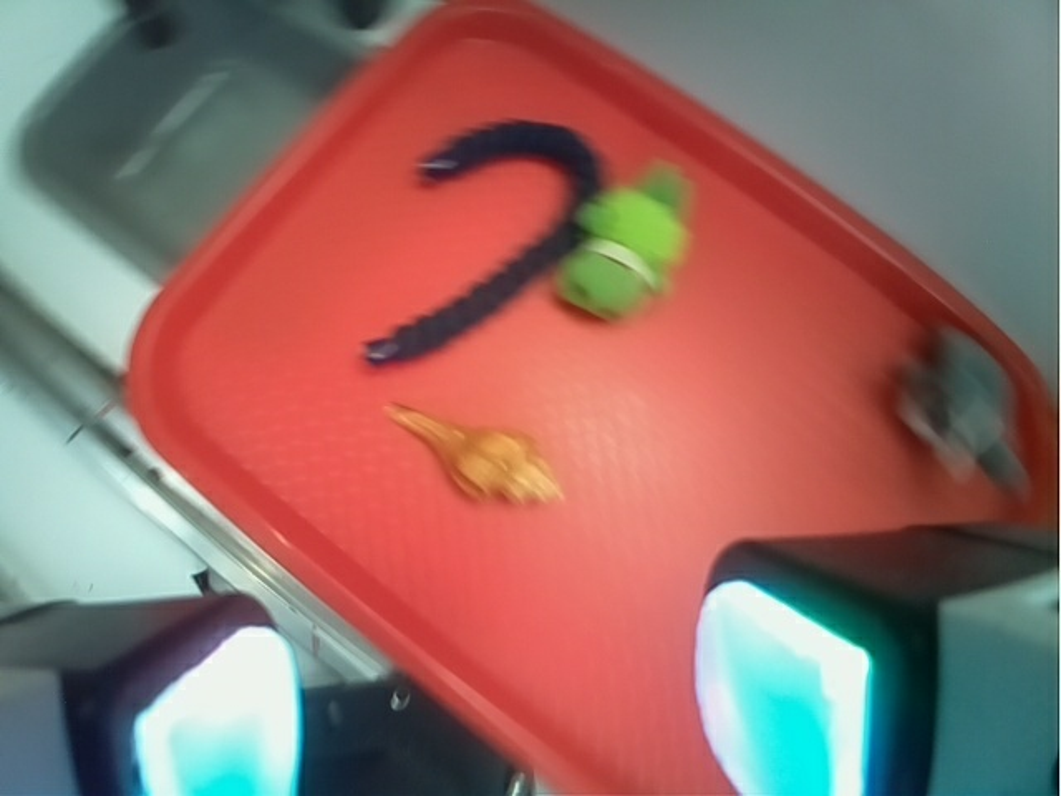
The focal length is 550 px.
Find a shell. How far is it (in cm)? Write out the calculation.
Pixel: (481, 461)
Opposite edges: (465, 494), (481, 430)
Apparent size = √((481 - 465)² + (494 - 430)²) = 66 px
Real size ≈ 2.8 cm
Distance = focal length × real size / apparent size = 550 × 2.8 / 66 = 23.3 cm
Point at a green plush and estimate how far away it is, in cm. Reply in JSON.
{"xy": [627, 254], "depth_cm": 23.7}
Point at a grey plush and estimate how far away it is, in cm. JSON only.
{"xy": [959, 398], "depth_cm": 22.4}
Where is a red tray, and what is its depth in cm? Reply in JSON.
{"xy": [232, 266], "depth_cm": 26.4}
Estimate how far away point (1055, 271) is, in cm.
26.7
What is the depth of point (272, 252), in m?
0.269
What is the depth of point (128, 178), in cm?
27.5
